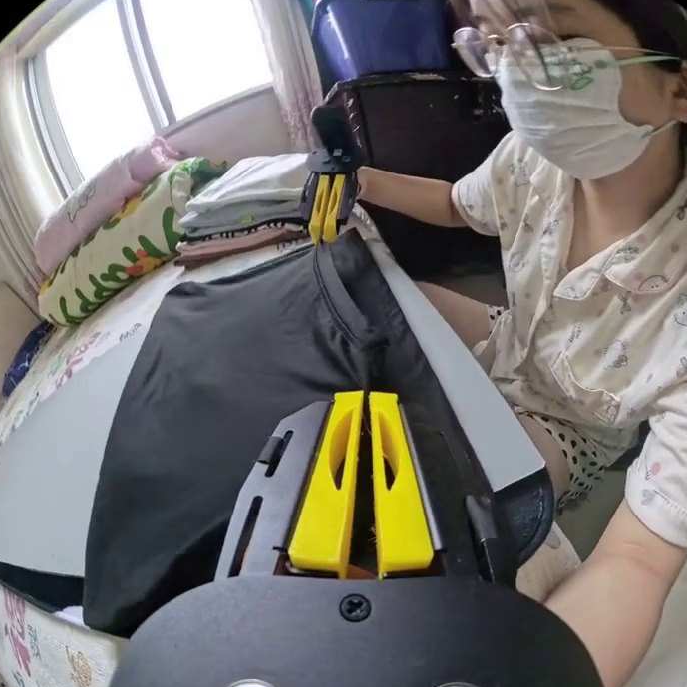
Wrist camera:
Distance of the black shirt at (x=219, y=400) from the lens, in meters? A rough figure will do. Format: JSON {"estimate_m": 0.66}
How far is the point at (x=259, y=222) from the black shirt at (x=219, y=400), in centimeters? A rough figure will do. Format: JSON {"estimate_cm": 108}
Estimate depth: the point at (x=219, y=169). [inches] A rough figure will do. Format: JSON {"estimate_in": 86}
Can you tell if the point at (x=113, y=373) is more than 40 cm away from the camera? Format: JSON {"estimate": true}
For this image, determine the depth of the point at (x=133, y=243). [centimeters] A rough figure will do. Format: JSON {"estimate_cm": 176}
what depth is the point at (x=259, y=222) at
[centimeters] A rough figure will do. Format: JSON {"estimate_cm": 140}
